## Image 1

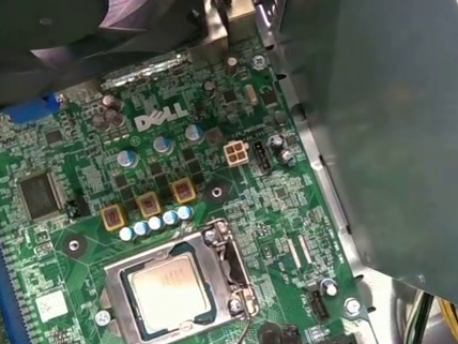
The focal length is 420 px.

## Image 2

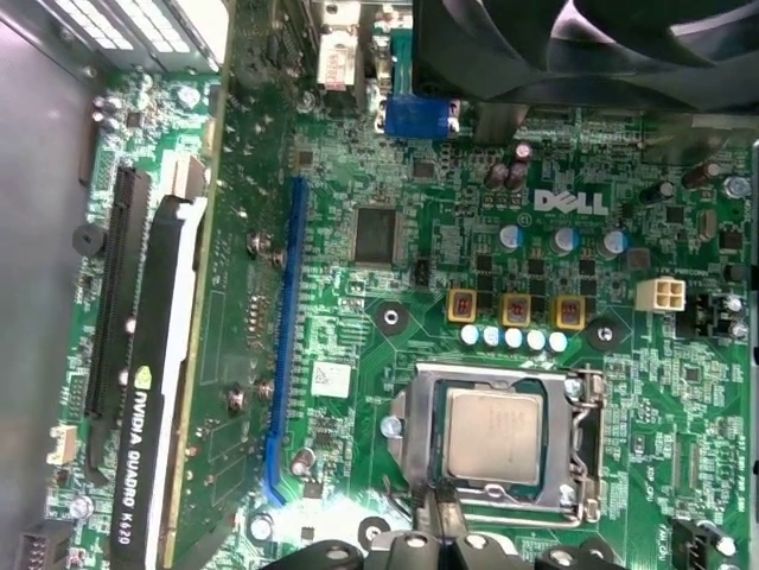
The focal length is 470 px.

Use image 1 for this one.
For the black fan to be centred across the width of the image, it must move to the right.
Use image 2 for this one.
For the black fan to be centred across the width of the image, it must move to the left.
